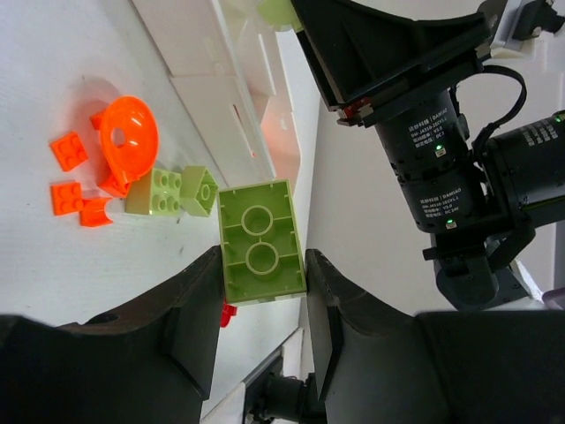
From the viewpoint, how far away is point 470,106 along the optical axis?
80.3 centimetres

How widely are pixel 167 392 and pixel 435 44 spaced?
223 millimetres

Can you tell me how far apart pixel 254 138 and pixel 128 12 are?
0.404 feet

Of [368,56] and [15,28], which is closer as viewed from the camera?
[15,28]

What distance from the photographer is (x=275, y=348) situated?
63.3 centimetres

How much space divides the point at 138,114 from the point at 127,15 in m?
0.066

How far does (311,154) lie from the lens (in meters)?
0.798

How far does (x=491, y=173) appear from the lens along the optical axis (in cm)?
24.2

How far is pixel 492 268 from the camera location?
27.1 cm

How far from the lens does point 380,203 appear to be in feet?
2.739

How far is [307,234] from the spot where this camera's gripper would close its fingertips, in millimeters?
722

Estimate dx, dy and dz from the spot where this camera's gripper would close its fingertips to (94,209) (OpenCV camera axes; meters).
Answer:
(-0.106, -0.020, 0.052)

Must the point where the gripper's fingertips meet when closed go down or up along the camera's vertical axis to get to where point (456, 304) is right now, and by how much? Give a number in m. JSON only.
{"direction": "down", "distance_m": 0.058}

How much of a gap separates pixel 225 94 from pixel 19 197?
0.495 feet

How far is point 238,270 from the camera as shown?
5.48 inches

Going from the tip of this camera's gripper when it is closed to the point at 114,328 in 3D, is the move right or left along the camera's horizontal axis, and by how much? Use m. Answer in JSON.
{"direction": "left", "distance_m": 0.025}

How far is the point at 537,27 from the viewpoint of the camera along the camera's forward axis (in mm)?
230

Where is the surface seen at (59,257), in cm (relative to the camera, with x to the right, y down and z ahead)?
(-12.1, 2.2, 18.4)

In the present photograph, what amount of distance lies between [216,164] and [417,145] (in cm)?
19.4

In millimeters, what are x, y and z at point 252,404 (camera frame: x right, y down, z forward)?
(-47, 281, 515)

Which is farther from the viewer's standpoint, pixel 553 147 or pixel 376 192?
pixel 376 192

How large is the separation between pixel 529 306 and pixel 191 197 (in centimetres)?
30.1

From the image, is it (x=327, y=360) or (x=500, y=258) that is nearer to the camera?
(x=327, y=360)

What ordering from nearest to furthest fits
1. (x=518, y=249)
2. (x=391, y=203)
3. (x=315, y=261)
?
(x=315, y=261)
(x=518, y=249)
(x=391, y=203)

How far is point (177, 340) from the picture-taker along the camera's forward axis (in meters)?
0.075

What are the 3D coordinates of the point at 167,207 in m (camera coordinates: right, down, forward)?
(-0.082, -0.007, 0.242)

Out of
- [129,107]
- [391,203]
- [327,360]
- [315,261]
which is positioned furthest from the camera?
[391,203]
